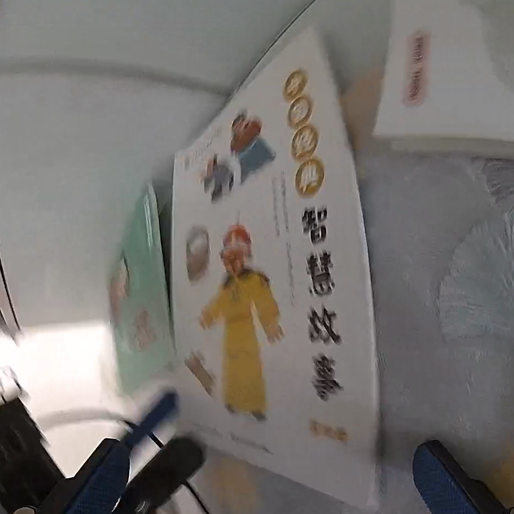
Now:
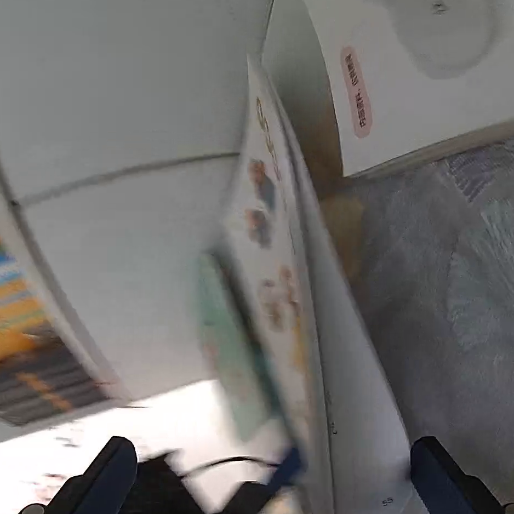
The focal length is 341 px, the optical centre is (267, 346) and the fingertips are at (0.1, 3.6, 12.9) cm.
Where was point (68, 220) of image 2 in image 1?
[30, 106]
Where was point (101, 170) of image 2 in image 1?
[90, 58]
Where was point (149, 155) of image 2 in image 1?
[144, 64]
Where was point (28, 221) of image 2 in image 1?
out of view
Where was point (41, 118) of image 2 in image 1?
out of view
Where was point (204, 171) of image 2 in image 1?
[186, 100]
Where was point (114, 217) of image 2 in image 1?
[76, 118]
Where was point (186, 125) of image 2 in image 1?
[196, 47]
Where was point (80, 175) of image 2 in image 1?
[66, 55]
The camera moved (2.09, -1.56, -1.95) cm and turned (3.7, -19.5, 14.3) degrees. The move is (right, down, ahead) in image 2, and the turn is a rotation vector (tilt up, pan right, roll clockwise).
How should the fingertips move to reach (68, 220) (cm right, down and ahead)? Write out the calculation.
Match in image 1: (30, 106)
Lens distortion: too large to triangulate
Depth by eye ~ 22.4 cm
Right of the camera ~ -15.8 cm
Down from the camera ~ -10.0 cm
From the fingertips = (right, down, depth) - fingertips = (-15.8, -10.0, 22.4) - (0.1, 3.6, 12.9) = (-15.9, -13.6, 9.5) cm
Is that point where the fingertips would close? no
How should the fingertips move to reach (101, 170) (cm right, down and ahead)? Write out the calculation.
Match in image 1: (90, 58)
Lens distortion: too large to triangulate
Depth by eye ~ 20.0 cm
Right of the camera ~ -12.0 cm
Down from the camera ~ -12.6 cm
From the fingertips = (right, down, depth) - fingertips = (-12.0, -12.6, 20.0) - (0.1, 3.6, 12.9) = (-12.1, -16.2, 7.1) cm
Is that point where the fingertips would close? no
